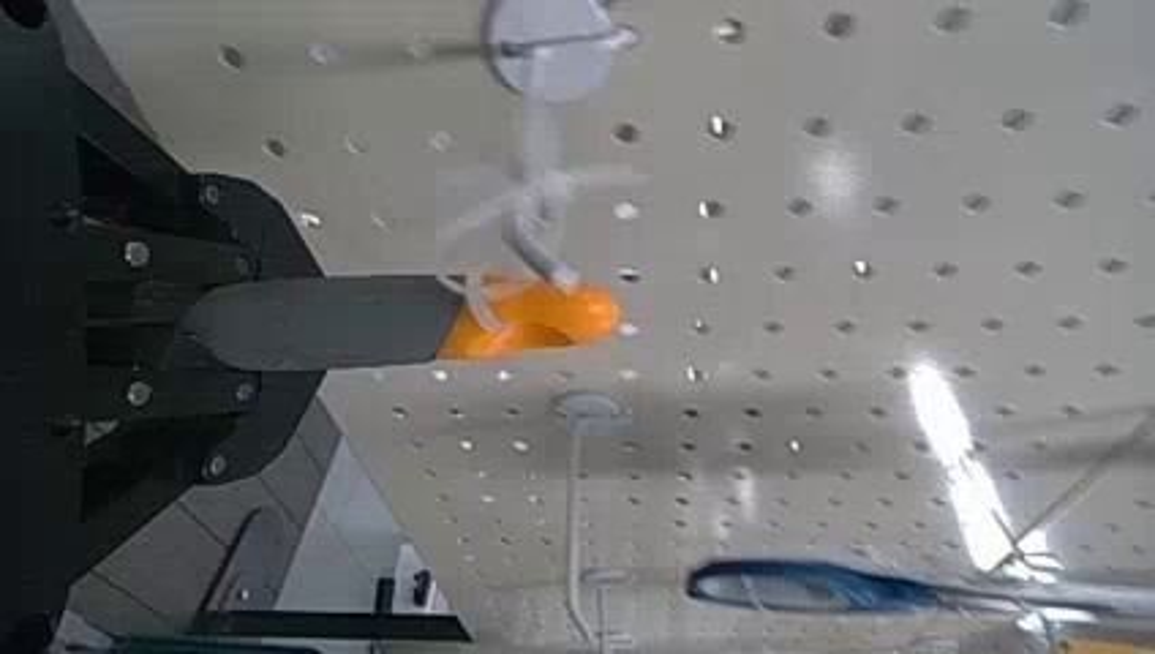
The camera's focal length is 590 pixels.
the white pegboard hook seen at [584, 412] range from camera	28.7cm.
